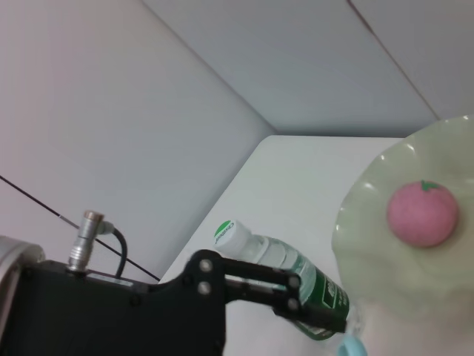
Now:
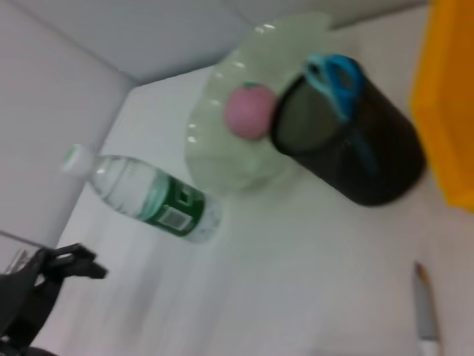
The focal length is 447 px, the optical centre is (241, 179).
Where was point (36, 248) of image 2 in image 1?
[143, 276]
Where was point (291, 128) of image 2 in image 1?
out of view
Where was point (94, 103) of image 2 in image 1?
[227, 144]
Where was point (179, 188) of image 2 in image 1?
[325, 286]
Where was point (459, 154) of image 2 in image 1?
out of view
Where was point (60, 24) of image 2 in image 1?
[215, 65]
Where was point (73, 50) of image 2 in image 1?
[220, 90]
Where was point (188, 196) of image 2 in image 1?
[332, 298]
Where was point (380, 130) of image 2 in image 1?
out of view
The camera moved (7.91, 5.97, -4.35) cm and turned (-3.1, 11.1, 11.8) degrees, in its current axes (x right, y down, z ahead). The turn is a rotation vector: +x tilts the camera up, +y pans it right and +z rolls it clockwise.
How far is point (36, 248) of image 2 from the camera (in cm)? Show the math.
In image 1: (143, 276)
Lens distortion: small
Without the rotation = (143, 276) rotated by (3.1, -11.1, -11.8) degrees = (71, 284)
Shift in y = 284 − 248 = 36 px
Pixels from centre = 284 − 179 = 105 px
Depth = (focal length × move down − pixels from centre × move ahead) ÷ shift = (447 × 5.97 − 105 × (-4.35)) ÷ 36 = (2668.59 − (-456.75)) ÷ 36 = 3125.34 ÷ 36 = 86.8 cm
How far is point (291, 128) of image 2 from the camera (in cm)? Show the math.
In image 1: out of view, so can't triangulate
Estimated depth ≈ 36.4 cm
